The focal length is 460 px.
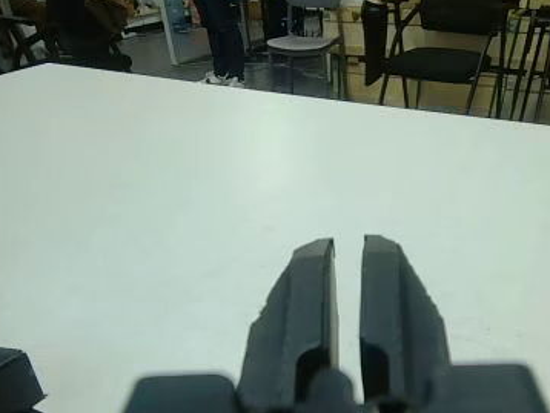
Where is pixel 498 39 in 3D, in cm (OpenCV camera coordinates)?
(110.9, -83.6, 225.1)

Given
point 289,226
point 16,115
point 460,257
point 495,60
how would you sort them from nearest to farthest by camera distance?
point 460,257 < point 289,226 < point 16,115 < point 495,60

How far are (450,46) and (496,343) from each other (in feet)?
8.12

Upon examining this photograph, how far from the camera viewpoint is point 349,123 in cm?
57.0

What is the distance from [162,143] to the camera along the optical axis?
54.9cm

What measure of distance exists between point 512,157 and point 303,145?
22.1 cm

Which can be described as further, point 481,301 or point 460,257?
point 460,257

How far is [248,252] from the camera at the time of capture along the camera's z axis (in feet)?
1.11

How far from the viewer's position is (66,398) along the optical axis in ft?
0.78

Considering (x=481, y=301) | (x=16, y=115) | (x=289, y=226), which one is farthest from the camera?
(x=16, y=115)

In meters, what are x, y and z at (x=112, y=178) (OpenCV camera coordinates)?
(-0.152, -0.024, 0.472)

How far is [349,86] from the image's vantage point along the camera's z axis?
2752mm

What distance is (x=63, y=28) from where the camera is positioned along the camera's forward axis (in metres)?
2.46

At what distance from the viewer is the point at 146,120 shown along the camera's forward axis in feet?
2.05

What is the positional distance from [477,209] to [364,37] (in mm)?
2172

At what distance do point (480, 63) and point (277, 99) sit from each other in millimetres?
1797

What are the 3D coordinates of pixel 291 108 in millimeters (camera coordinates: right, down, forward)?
(23, -130, 637)

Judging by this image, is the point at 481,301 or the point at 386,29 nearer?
the point at 481,301

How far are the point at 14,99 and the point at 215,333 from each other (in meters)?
0.63

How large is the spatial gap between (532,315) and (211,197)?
279mm

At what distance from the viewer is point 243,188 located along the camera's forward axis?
1.415ft

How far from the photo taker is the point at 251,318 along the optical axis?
27.4 centimetres
